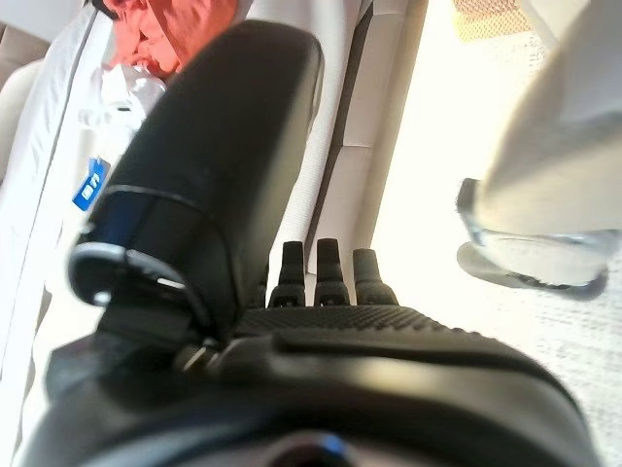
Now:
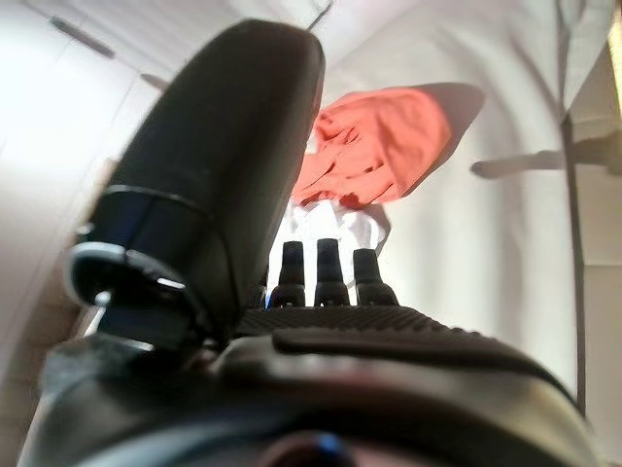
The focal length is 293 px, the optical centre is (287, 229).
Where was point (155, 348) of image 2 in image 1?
on the gripper
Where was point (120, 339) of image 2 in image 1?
on the gripper
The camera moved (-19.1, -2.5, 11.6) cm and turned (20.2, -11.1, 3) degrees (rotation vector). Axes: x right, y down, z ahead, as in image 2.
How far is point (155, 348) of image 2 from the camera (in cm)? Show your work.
Same point in image 1: it moves with the camera, so can't triangulate
Depth by eye ≈ 5.2 cm
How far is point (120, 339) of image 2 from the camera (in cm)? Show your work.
Same point in image 1: it moves with the camera, so can't triangulate
Depth by eye ≈ 5.2 cm
